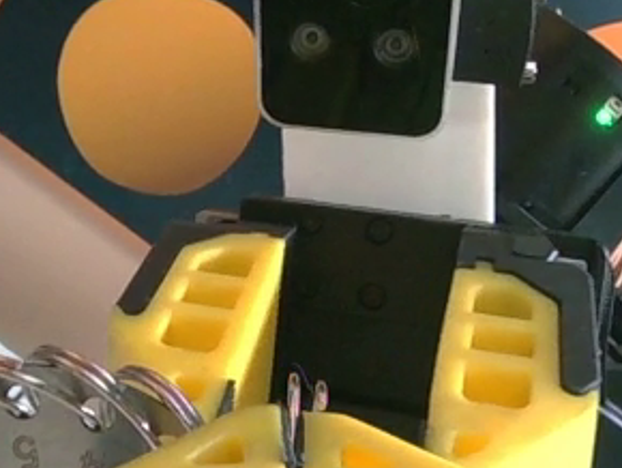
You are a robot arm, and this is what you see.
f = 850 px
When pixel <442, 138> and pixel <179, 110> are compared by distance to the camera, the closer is pixel <442, 138>.
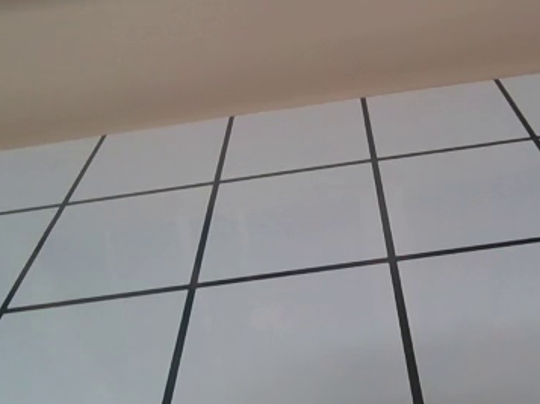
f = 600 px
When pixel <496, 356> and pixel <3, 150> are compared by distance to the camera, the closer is pixel <496, 356>.
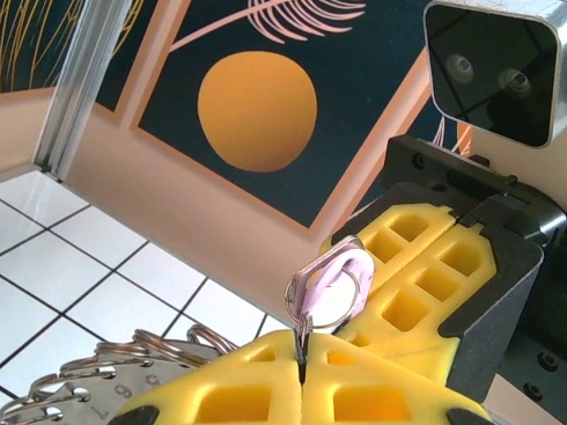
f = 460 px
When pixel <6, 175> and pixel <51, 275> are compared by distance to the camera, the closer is pixel <51, 275>.
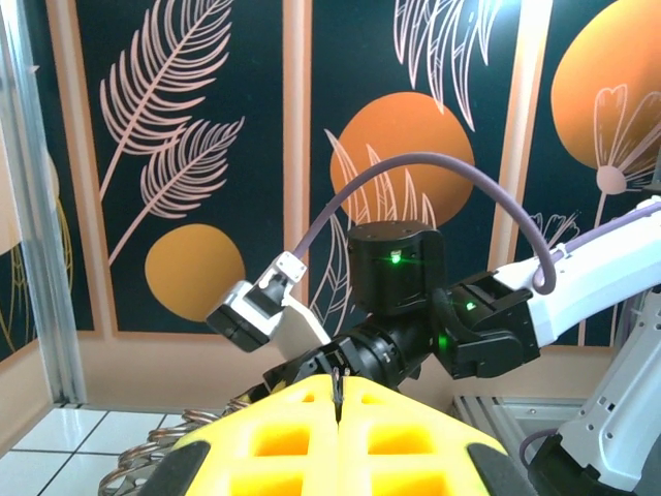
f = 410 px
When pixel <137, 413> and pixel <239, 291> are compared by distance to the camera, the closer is pixel <239, 291>.
